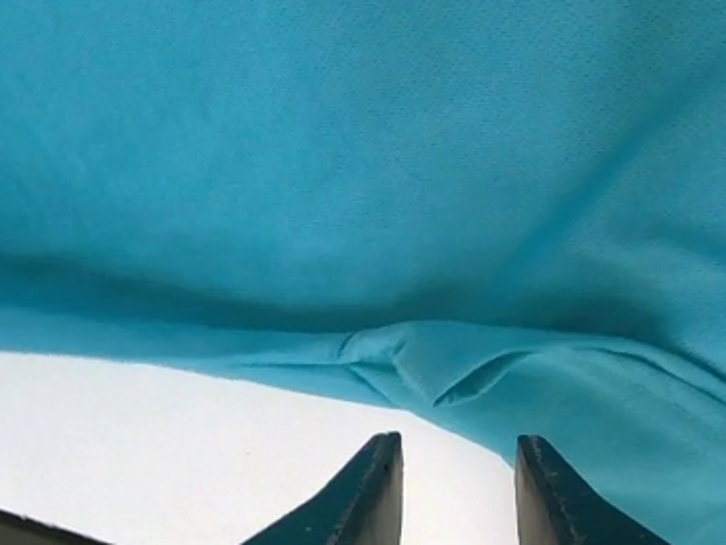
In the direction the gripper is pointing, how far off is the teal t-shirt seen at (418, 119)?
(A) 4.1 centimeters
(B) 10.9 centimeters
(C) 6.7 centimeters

B

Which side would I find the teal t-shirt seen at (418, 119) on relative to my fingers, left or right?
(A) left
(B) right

A

